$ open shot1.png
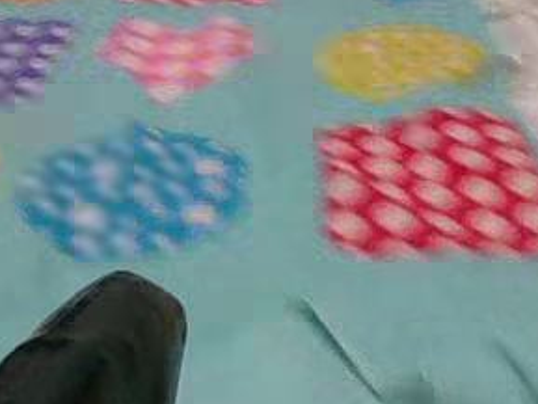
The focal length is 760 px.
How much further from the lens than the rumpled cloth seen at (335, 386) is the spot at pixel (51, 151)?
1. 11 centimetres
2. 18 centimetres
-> 2. 18 centimetres
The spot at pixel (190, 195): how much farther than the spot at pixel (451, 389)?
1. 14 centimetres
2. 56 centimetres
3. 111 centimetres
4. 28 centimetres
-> 1. 14 centimetres
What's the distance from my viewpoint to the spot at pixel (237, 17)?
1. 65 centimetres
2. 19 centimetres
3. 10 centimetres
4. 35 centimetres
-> 1. 65 centimetres
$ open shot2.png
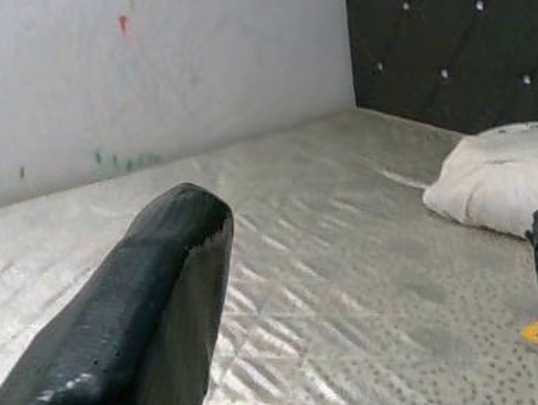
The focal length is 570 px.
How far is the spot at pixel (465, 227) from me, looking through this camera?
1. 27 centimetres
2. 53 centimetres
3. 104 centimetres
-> 3. 104 centimetres
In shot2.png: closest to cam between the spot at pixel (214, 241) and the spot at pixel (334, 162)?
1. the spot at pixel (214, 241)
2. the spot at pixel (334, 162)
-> 1. the spot at pixel (214, 241)
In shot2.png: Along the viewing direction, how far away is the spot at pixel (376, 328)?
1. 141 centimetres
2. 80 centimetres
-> 2. 80 centimetres
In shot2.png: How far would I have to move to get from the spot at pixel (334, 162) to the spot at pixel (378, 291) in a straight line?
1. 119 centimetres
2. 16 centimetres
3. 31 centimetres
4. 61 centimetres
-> 4. 61 centimetres
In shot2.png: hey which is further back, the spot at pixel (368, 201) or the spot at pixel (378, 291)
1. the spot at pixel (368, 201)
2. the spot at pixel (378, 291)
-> 1. the spot at pixel (368, 201)
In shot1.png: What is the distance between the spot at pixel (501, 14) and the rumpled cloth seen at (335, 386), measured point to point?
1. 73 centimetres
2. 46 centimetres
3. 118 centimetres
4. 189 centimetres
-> 2. 46 centimetres
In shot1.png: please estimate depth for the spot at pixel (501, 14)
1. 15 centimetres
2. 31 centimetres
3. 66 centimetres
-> 3. 66 centimetres
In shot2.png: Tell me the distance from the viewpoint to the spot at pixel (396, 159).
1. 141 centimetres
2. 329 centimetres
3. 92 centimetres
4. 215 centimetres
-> 1. 141 centimetres
